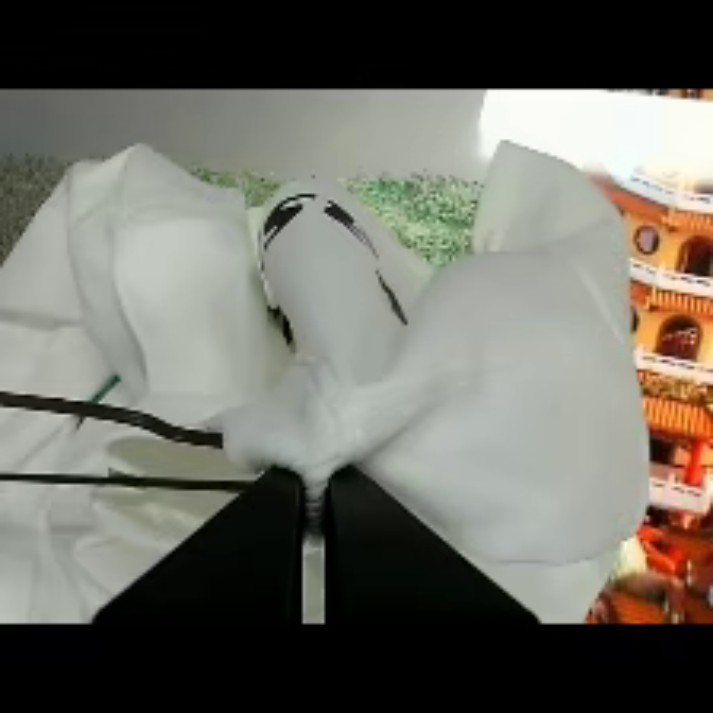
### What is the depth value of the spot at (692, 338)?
~44.6 centimetres

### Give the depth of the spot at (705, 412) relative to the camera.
~44.1 centimetres

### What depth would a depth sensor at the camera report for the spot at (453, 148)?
~49.7 centimetres

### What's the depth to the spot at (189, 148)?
~53.2 centimetres

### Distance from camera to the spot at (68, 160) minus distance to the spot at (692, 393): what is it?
~10.8 centimetres

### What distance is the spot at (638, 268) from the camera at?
~46.0 centimetres

